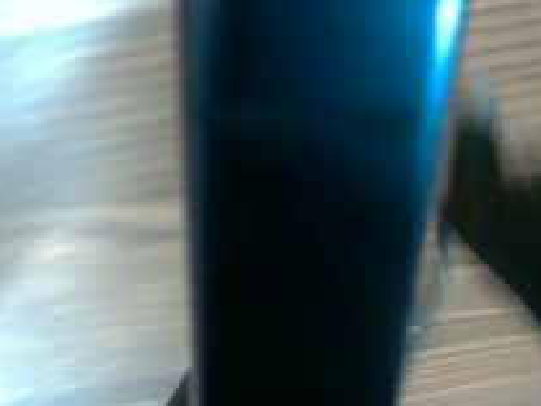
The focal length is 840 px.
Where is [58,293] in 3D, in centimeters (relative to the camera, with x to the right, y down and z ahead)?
(-8.0, 3.4, 32.1)

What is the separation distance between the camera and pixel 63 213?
1.035 ft

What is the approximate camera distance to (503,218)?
19.8 centimetres

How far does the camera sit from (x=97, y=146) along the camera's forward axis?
1.036ft

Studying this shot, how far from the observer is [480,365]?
429mm

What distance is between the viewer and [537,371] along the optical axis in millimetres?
448

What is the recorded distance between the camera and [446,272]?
408mm

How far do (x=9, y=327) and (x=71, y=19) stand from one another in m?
0.116

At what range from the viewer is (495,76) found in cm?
39.8

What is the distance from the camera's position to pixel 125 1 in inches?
12.14

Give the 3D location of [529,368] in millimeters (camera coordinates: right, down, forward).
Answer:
(132, 83, 445)

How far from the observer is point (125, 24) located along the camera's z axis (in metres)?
0.310

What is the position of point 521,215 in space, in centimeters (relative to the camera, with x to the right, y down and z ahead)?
(5.7, 0.2, 19.3)
